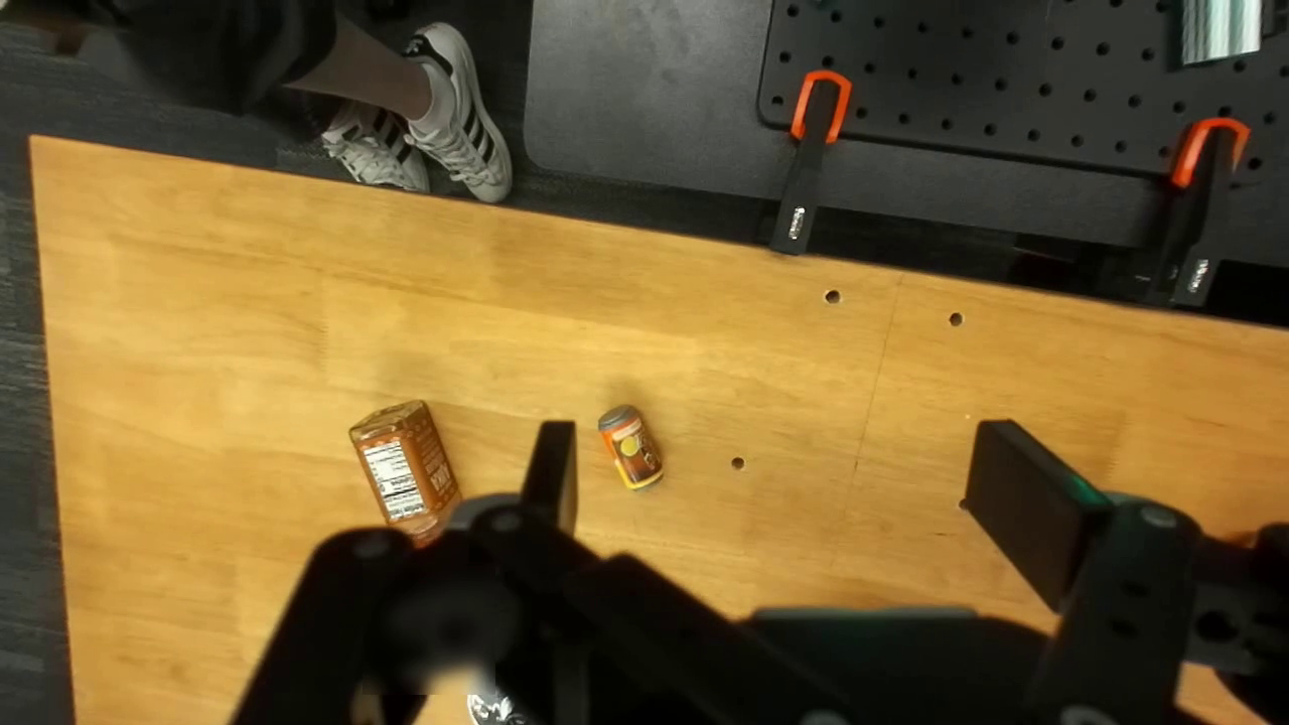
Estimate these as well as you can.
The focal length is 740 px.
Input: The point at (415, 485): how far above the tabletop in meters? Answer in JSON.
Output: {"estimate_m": 0.043}
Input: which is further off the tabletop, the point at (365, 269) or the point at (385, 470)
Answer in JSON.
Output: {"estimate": "point at (385, 470)"}
